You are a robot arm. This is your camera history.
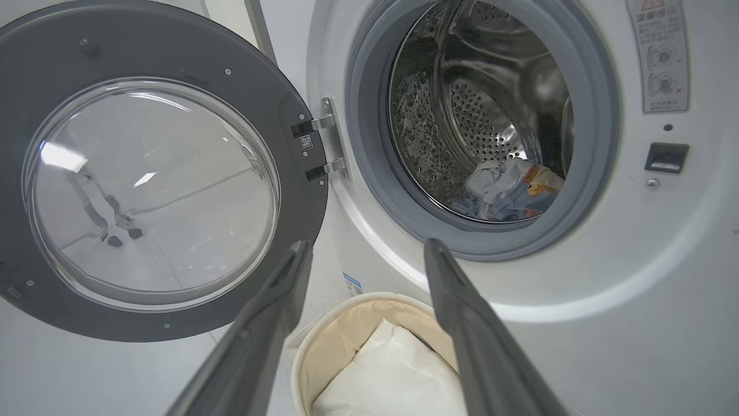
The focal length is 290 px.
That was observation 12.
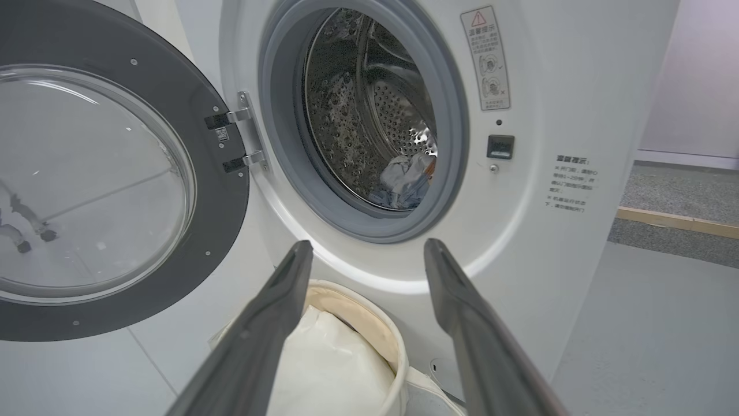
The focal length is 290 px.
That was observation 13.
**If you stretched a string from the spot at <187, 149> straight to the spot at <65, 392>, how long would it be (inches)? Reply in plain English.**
24.9 inches or so.

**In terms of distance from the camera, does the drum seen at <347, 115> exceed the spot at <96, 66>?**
yes

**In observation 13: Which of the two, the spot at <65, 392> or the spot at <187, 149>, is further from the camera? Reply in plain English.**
The spot at <65, 392> is the farther one.

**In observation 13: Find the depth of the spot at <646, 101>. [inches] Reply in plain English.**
Roughly 6.6 inches from the viewpoint.

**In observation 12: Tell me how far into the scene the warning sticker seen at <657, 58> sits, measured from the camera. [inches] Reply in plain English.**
6.6 inches or so.

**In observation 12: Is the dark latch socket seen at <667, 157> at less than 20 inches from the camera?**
yes

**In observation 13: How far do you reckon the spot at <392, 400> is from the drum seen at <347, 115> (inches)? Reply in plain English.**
Roughly 21.9 inches in a straight line.

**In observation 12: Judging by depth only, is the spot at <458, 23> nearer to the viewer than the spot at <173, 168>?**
no

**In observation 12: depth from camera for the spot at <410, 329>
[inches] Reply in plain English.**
Its depth is about 18.7 inches.

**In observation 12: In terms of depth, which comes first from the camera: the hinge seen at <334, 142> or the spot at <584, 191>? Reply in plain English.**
The nearer one is the spot at <584, 191>.

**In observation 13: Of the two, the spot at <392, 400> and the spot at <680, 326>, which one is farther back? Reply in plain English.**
The spot at <680, 326> sits farther back.

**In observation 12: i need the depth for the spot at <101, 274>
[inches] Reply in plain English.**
Close to 13.3 inches.

